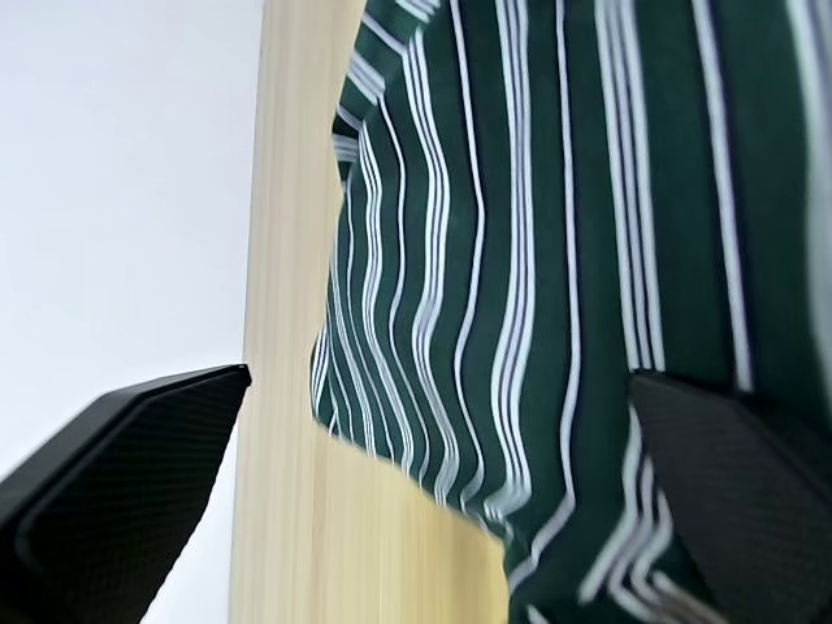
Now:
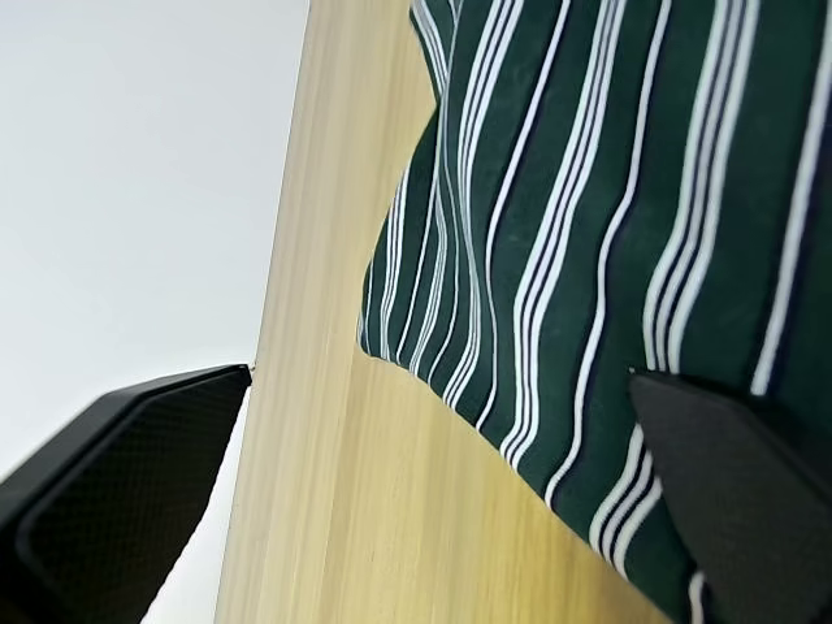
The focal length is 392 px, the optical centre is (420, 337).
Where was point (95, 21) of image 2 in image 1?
[47, 77]
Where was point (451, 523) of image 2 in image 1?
[389, 478]
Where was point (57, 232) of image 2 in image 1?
[30, 278]
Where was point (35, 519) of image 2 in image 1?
on the gripper
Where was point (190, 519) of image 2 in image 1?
on the gripper
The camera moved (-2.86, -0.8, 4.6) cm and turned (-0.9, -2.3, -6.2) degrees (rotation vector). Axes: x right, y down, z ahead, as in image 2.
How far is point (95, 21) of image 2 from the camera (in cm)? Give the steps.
In image 1: (47, 77)
Lens distortion: too large to triangulate
Depth by eye ≈ 56.4 cm
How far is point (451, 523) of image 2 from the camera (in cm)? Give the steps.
In image 1: (389, 478)
Lens distortion: small
With the camera's turn undone = (389, 478) rotated by (0.9, 2.3, 6.2) degrees = (390, 467)
Shift in x = 390 - 451 = -61 px
Pixels from centre = 390 - 420 = -30 px
Depth = (focal length * move right - pixels from centre * move ahead) / shift = (392 * (-2.86) - (-30) * 4.6) / (-61) = (-1121.12 - (-138)) / (-61) = -983.12 / (-61) = 16.1 cm
